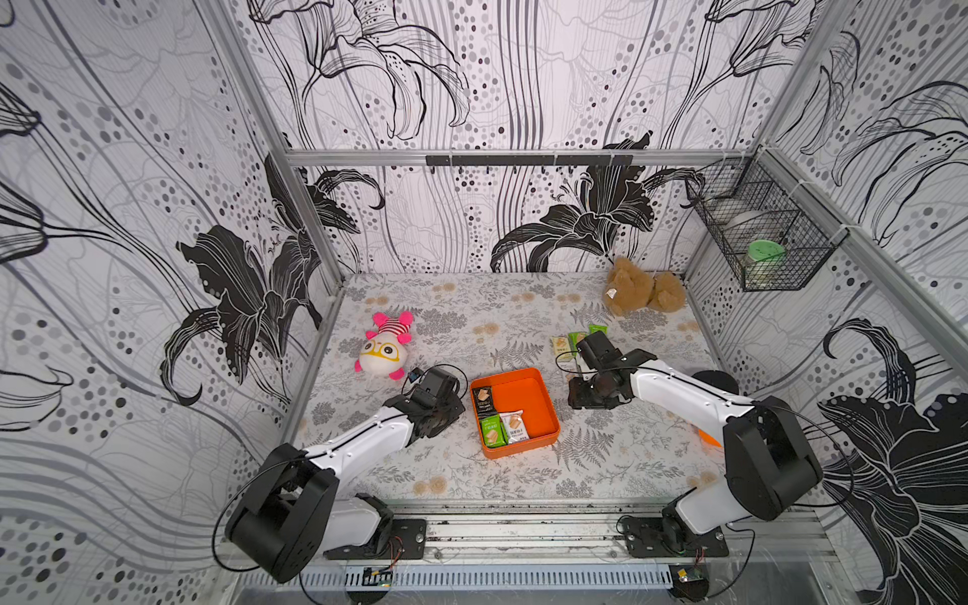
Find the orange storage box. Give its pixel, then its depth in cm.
(517, 412), 90.3 cm
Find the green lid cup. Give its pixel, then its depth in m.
(762, 252), 0.803 m
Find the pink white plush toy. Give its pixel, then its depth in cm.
(383, 351), 96.0 cm
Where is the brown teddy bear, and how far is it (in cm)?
(628, 288), 107.0 cm
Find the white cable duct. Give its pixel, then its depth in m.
(319, 578), 0.718 m
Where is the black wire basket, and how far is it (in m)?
(770, 226), 0.805 m
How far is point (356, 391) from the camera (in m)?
0.98
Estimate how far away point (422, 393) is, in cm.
69.2
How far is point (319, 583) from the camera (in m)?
0.71
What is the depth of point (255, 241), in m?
0.85
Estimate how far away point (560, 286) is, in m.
1.21
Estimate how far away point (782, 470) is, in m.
0.45
